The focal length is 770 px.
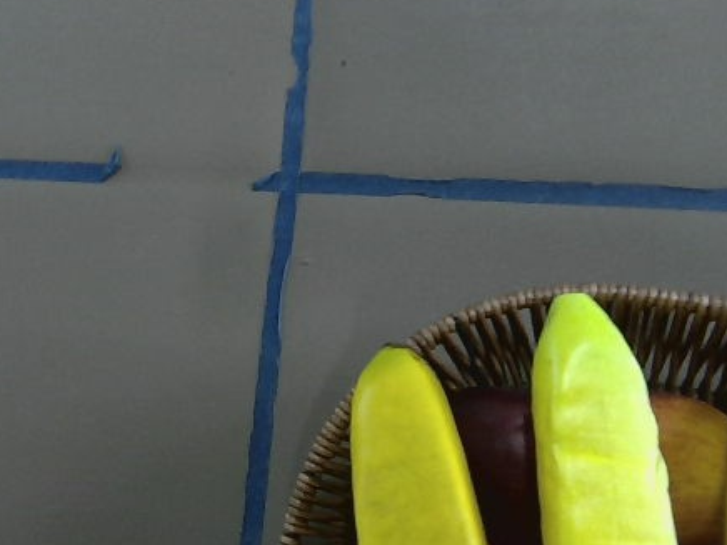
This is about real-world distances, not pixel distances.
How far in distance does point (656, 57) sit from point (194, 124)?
0.687 feet

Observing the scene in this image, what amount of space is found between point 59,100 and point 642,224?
0.28 meters

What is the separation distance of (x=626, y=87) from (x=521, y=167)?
0.06m

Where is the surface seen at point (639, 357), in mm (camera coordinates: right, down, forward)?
(106, 33, 304)

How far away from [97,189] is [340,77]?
130 mm

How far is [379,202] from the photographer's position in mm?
350

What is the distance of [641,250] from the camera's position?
1.088 ft

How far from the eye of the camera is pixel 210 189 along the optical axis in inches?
14.27

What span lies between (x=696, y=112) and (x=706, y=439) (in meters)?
0.14

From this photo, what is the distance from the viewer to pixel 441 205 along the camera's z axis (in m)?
0.35

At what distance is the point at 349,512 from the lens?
30.9cm

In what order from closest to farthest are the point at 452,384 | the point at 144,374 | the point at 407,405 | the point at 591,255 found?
1. the point at 407,405
2. the point at 452,384
3. the point at 591,255
4. the point at 144,374

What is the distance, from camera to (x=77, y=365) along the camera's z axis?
0.36 metres

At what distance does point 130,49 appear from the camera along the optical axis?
378 millimetres

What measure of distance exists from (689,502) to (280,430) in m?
0.17

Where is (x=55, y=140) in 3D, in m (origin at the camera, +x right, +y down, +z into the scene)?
(-0.154, -0.066, 0.378)

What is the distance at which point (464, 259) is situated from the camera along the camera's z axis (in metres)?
0.34

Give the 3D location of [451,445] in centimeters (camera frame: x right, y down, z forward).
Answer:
(2.7, 5.5, 24.5)

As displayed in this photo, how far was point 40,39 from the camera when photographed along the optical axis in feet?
1.27

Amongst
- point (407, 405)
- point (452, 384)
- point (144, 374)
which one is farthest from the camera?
point (144, 374)

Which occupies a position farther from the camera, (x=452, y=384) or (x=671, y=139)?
(x=671, y=139)

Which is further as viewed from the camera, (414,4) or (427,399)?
(414,4)

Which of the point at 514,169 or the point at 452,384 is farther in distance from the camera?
the point at 514,169
